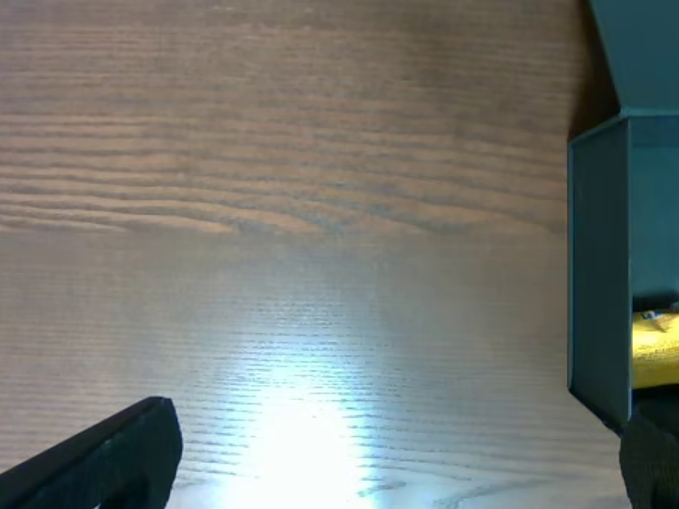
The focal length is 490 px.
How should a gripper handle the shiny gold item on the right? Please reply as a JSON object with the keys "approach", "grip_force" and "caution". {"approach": "from above", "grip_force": "gentle", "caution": "Part of the item is out of view, so move the camera to see all of it before grasping, and avoid striking the walls around it."}
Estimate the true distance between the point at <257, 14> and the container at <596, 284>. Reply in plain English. The distance is about 29.3 centimetres.
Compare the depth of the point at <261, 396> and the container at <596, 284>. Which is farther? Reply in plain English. Looks like the point at <261, 396>.
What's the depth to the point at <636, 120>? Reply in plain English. It's about 25.4 centimetres away.
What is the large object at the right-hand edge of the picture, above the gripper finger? It is an open, dark teal box.
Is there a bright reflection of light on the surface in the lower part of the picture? Yes, there is.
